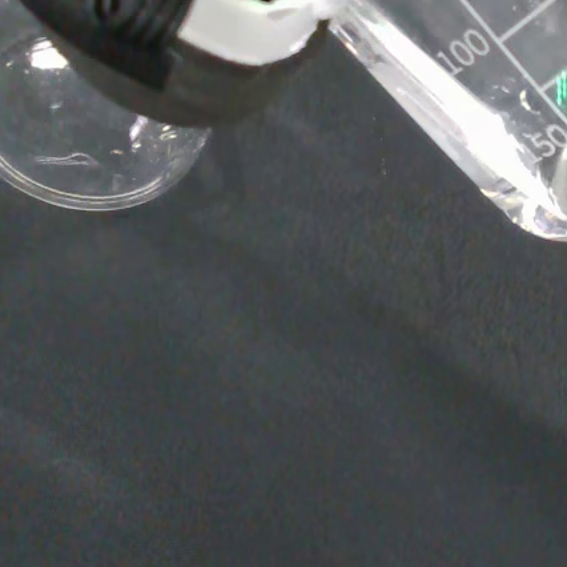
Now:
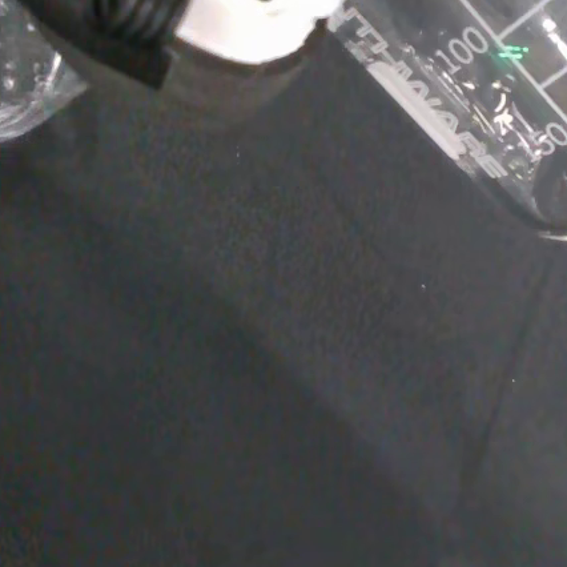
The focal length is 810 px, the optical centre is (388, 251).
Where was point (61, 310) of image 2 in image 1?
[237, 350]
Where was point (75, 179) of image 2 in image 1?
[229, 222]
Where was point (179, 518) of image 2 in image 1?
[394, 551]
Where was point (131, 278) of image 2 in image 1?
[300, 309]
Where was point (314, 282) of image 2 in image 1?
[492, 287]
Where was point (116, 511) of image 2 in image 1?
[327, 549]
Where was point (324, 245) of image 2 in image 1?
[494, 247]
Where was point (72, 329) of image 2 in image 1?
[251, 367]
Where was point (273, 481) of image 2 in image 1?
[490, 502]
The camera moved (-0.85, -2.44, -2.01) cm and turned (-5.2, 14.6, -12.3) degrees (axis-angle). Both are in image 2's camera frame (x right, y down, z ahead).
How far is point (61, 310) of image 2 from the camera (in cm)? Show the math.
Same point in image 1: (237, 350)
Lens distortion: small
With the camera's turn undone = (237, 350) rotated by (5.2, -14.6, 12.3) degrees = (-1, 221)
Shift in y = 221 - 310 = -89 px
Pixels from centre = 221 - 251 = -30 px
Depth = (focal length * move down - pixels from centre * move ahead) / shift = (810 * (-2.44) - (-30) * (-2.01)) / (-89) = (-1976.4 - 60.3) / (-89) = -2036.7 / (-89) = 22.9 cm
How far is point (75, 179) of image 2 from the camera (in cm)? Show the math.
Same point in image 1: (229, 222)
Lens distortion: small
With the camera's turn undone = (229, 222) rotated by (5.2, -14.6, 12.3) degrees = (16, 82)
Shift in y = 82 - 179 = -97 px
Pixels from centre = 82 - 251 = -169 px
Depth = (focal length * move down - pixels from centre * move ahead) / shift = (810 * (-2.44) - (-169) * (-2.01)) / (-97) = (-1976.4 - 339.69) / (-97) = -2316.09 / (-97) = 23.9 cm
